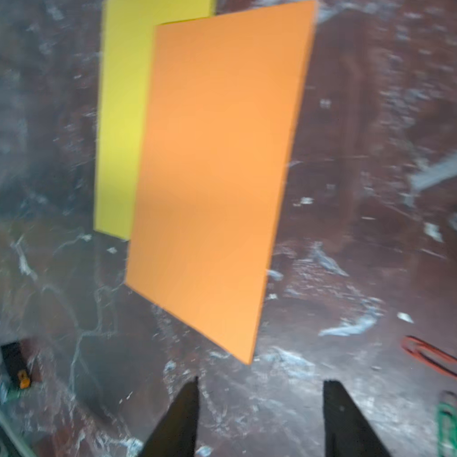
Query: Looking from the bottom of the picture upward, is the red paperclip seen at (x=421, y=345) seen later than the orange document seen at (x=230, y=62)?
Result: no
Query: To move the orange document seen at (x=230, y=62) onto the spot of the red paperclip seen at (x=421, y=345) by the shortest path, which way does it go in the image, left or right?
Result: right
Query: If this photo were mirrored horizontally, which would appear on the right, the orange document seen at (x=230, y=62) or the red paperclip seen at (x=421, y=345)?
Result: the orange document
